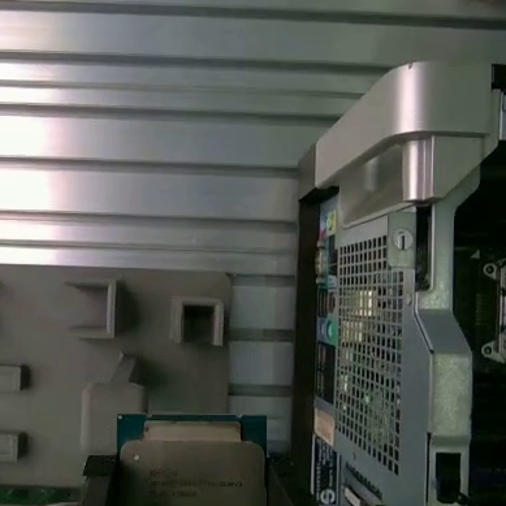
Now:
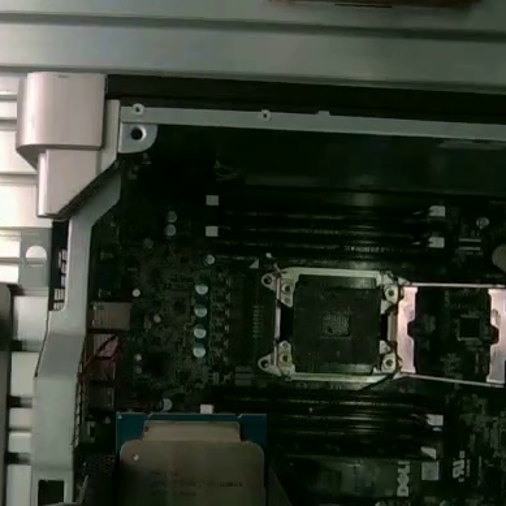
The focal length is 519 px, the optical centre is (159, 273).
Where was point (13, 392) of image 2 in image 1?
[234, 380]
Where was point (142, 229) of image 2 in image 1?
hidden
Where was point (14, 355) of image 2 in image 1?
[232, 344]
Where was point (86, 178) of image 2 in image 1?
[470, 164]
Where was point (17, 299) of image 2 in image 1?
[235, 289]
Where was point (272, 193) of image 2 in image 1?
[493, 185]
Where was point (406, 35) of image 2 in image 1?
out of view
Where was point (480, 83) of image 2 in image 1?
out of view
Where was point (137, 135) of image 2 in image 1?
out of view
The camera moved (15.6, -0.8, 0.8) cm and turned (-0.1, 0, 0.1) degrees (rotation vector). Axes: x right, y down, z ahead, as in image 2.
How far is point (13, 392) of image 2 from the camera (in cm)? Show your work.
Same point in image 1: (234, 380)
Lens distortion: small
Corrected for the turn = (234, 380) rotated by (0.1, 0, -0.1) degrees = (234, 379)
Disparity in x = 234 - 13 = 221 px
Pixels from centre = 234 - 159 = 75 px
Depth = (focal length * move right - pixels from centre * move ahead) / disparity = (519 * 15.6 - 75 * 0.8) / 221 = (8096.4 - 60) / 221 = 8036.4 / 221 = 36.4 cm
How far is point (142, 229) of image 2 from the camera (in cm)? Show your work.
Same point in image 1: hidden, so can't triangulate
Depth ≈ 35.0 cm
